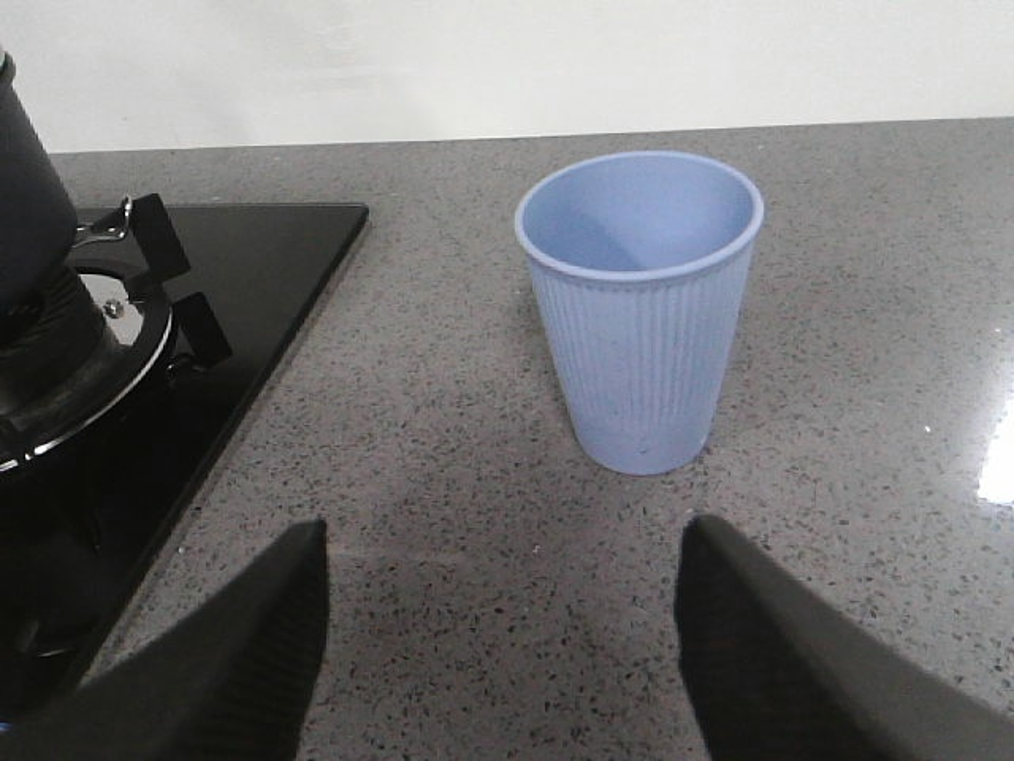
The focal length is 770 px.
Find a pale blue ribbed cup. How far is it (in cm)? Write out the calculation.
Position in the image: (636, 238)
Edges: (582, 446), (655, 152)
Size in pixels = √((655 - 582)² + (446 - 152)²) = 303 px
True size ≈ 11.8 cm
Distance from the camera = focal length × true size / size in pixels = 770 × 11.8 / 303 = 30.0 cm
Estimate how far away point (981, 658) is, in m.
0.242
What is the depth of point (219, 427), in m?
0.361
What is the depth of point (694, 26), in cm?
49.6
